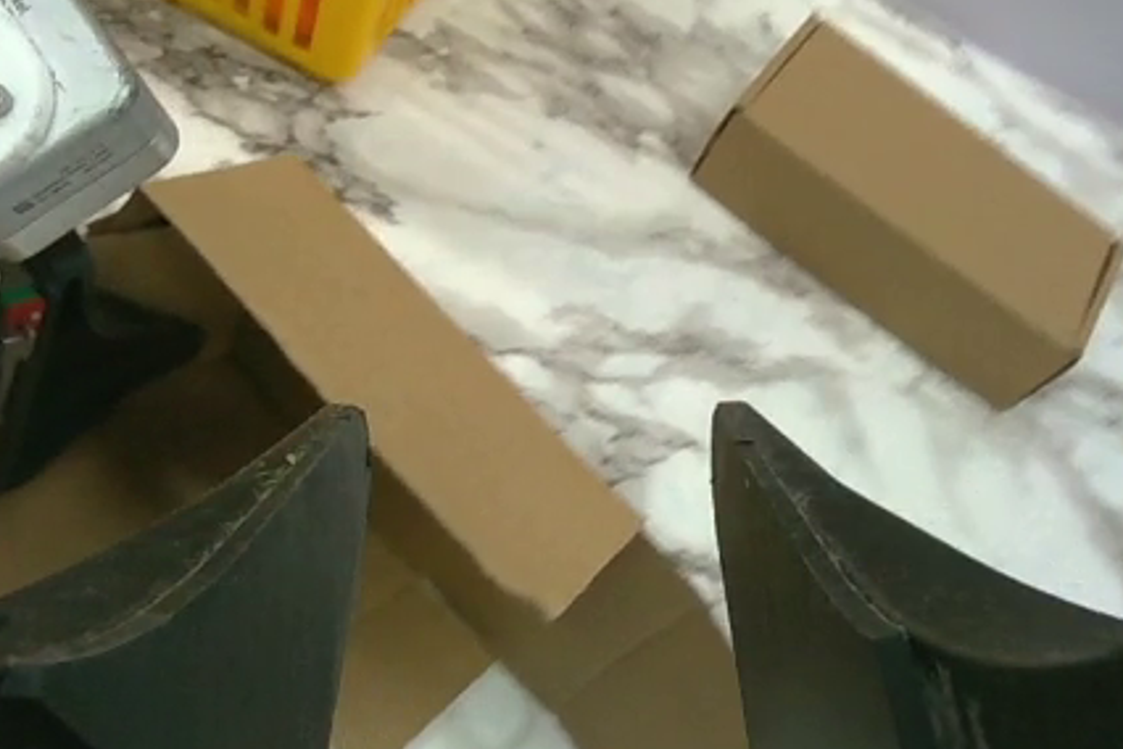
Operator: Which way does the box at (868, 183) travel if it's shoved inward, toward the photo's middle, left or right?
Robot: left
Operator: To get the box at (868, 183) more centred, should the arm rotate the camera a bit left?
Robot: no
